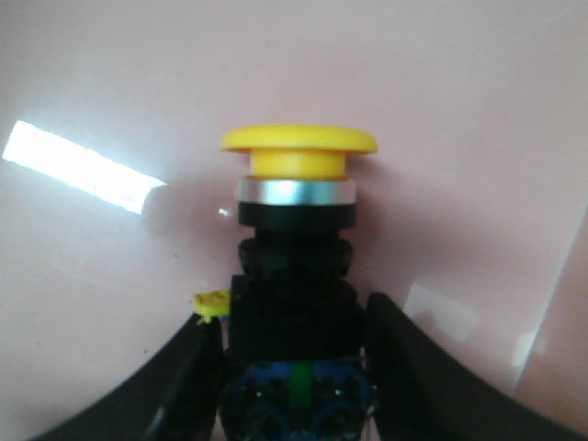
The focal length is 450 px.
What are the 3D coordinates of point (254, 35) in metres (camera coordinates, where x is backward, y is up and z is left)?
(-0.136, 0.053, 0.013)

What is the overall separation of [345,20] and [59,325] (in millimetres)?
123

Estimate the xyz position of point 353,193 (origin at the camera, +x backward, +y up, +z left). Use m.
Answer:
(-0.105, 0.004, -0.013)

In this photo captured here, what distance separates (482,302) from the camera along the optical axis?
151mm

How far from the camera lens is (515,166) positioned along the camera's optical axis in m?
0.153

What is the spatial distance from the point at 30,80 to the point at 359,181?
9.8 cm

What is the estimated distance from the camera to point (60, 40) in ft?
0.411

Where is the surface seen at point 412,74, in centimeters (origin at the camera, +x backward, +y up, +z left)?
(-14.6, 4.4, -3.7)

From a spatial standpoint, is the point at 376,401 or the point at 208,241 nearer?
the point at 376,401

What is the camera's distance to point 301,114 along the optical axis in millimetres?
139

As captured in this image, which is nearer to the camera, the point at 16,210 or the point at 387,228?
the point at 16,210

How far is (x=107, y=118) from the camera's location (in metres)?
0.128

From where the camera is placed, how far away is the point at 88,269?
0.127 metres

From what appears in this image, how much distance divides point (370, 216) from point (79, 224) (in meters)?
0.086

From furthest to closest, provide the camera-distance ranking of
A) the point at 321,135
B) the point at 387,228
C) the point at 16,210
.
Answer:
the point at 387,228, the point at 16,210, the point at 321,135

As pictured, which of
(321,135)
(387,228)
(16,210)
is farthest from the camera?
(387,228)

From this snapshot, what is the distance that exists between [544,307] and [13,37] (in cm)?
18.3

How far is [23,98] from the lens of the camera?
0.124 meters

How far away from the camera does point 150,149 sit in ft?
0.427

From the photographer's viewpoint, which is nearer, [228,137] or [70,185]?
[228,137]

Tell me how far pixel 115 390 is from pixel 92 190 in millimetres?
69

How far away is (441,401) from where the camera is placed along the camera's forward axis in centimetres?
7.0
